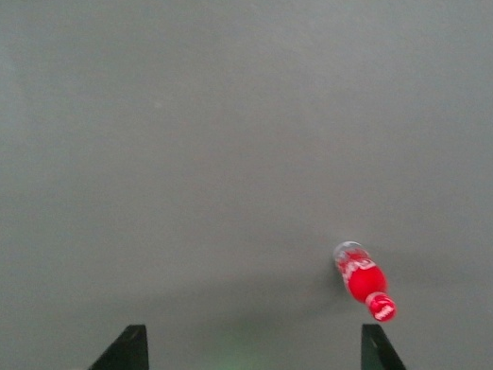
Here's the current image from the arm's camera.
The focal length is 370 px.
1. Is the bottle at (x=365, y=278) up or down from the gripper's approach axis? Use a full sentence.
In the gripper's frame, the vertical direction toward the bottle at (x=365, y=278) is down.
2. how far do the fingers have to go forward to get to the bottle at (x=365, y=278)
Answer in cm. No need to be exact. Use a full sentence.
The along-axis distance from the fingertips to the bottle at (x=365, y=278) works out to 30 centimeters.
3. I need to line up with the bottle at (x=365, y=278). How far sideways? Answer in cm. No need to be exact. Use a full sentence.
I need to move sideways to line up with the bottle at (x=365, y=278), and the move is 12 centimeters right.
